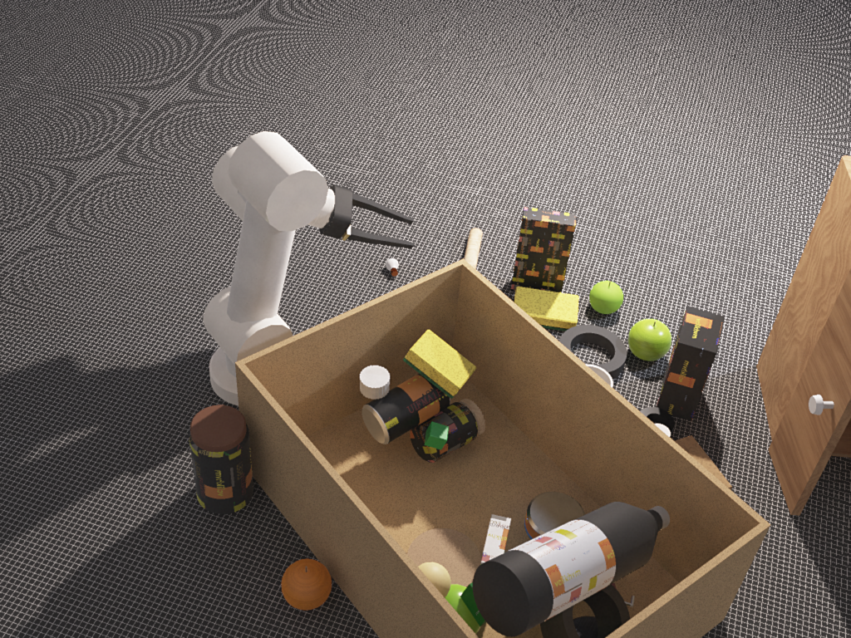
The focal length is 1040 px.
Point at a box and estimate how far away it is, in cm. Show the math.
Pixel: (690, 363)
Edge pixels: (673, 416), (707, 311)
Size in the image = sqrt((707 - 673)**2 + (416 - 311)**2) = 110 px
Real size ~ 17.9 cm
Depth = focal length * real size / size in the image = 1040 * 17.9 / 110 = 169.2 cm
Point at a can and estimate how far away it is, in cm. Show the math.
Pixel: (403, 409)
Edge pixels: (367, 429), (436, 387)
Size in the image = sqrt((436 - 367)**2 + (429 - 387)**2) = 81 px
Real size ~ 11.8 cm
Depth = focal length * real size / size in the image = 1040 * 11.8 / 81 = 151.5 cm
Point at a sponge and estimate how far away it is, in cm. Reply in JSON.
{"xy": [548, 307], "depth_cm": 182.8}
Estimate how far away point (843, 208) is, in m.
1.468
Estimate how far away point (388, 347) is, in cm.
160.5
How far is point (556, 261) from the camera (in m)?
1.830
